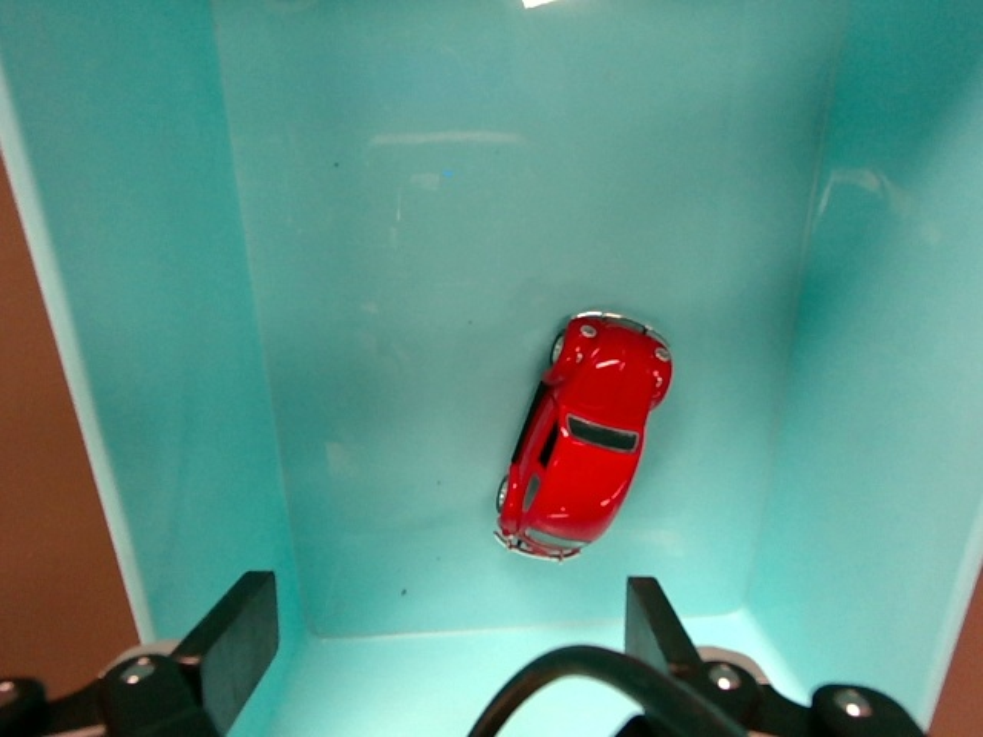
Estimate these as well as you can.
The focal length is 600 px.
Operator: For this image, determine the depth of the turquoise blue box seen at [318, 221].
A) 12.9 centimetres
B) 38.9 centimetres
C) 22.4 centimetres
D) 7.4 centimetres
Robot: C) 22.4 centimetres
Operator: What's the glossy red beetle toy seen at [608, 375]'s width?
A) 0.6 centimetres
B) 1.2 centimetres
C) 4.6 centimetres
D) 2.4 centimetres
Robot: C) 4.6 centimetres
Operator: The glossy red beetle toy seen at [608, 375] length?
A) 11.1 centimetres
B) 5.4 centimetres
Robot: A) 11.1 centimetres
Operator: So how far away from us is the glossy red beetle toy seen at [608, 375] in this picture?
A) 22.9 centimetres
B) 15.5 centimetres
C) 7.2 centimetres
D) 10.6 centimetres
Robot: A) 22.9 centimetres
